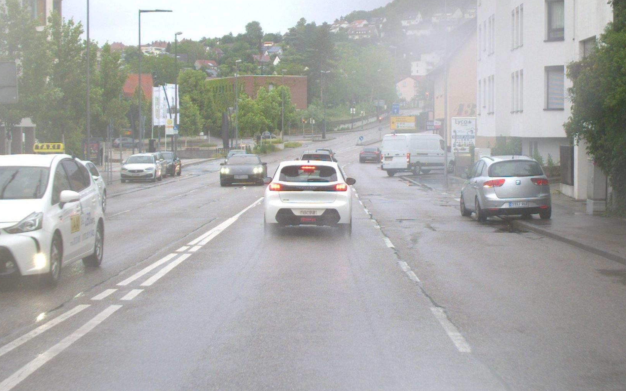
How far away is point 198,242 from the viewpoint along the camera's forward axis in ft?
77.0

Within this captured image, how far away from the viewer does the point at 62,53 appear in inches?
2460

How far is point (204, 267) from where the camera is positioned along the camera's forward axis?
18.1 meters

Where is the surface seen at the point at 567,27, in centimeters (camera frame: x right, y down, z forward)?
(1039, -682, 5379)

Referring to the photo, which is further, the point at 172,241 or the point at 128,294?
the point at 172,241

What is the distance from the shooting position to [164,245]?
73.8 feet

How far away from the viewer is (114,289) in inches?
599

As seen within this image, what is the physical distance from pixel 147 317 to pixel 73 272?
12.0 feet

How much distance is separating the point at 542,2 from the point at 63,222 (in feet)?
137

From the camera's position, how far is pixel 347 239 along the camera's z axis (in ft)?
79.9

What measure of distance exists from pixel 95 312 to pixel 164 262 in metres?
5.90

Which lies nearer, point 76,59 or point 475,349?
point 475,349

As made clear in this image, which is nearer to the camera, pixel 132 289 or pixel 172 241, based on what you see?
pixel 132 289

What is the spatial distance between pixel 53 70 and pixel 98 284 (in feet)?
155

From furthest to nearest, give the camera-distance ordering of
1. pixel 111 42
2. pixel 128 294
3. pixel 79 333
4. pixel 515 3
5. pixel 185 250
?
pixel 111 42 > pixel 515 3 > pixel 185 250 > pixel 128 294 > pixel 79 333

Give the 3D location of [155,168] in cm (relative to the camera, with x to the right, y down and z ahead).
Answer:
(-798, -134, 6702)

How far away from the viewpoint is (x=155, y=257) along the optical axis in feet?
64.7

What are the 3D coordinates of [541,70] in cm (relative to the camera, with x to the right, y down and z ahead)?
(955, -519, 5503)

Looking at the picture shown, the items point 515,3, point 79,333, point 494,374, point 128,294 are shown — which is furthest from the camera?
point 515,3

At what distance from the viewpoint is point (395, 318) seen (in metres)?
12.5

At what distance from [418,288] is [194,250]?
6.67 metres

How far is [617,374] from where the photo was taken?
940 centimetres

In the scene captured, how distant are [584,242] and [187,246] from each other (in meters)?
6.96
